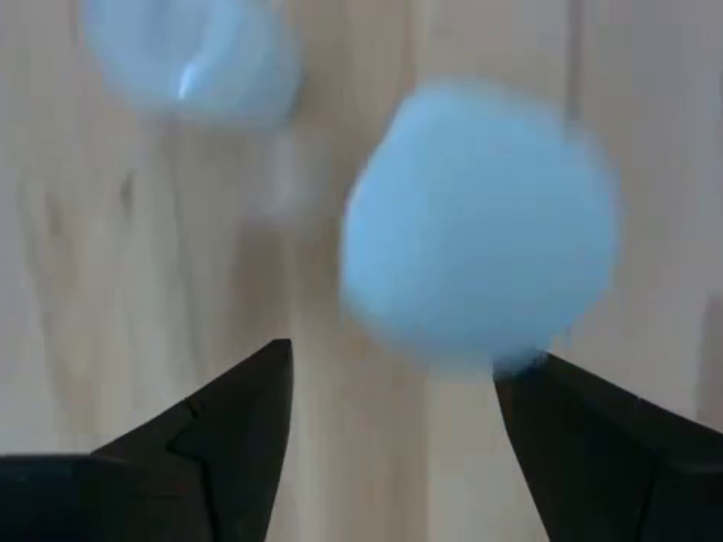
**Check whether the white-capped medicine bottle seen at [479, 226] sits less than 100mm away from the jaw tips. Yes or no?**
Yes.

